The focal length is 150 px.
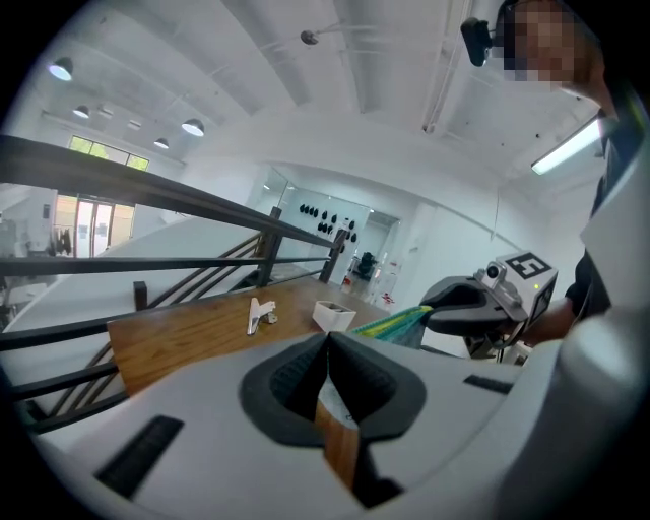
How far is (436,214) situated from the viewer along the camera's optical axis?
1.995 m

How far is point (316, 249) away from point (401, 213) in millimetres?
2615

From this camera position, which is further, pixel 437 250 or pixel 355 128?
pixel 355 128

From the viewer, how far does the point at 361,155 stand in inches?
90.14

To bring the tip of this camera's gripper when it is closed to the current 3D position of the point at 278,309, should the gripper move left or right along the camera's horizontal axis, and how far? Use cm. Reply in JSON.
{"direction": "left", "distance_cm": 17.3}

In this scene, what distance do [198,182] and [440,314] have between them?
6107 mm

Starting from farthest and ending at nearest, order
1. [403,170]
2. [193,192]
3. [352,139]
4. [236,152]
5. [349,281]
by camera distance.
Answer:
[349,281] > [236,152] > [352,139] > [403,170] > [193,192]

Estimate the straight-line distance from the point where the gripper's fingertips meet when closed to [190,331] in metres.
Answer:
0.349

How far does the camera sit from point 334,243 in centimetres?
209.5

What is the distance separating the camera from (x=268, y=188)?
177.30 inches

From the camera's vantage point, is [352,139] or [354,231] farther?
[354,231]

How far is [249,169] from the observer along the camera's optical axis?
10.562 feet

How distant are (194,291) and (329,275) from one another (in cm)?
207.9

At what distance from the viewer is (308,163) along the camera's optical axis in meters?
2.555

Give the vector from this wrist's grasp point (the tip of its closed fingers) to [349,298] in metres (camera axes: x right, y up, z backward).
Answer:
(0.145, -0.206, -0.832)

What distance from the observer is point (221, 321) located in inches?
12.87

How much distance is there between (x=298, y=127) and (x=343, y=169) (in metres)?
1.569

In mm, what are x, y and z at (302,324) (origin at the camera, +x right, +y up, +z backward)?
(-77, -221, -474)

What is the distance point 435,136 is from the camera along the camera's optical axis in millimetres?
1886

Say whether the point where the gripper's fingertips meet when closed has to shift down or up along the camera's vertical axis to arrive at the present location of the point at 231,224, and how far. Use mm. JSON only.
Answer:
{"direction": "up", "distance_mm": 557}

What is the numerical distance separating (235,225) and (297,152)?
183.3cm

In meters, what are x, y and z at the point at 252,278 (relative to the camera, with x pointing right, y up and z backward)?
(-1.356, -0.398, -2.649)

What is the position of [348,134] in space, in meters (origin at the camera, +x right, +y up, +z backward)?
(0.424, 2.259, -2.347)

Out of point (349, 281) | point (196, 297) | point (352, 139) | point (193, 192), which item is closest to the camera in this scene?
point (193, 192)

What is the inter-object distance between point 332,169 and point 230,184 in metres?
2.799

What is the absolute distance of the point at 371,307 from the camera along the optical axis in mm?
901

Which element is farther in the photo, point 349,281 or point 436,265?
point 349,281
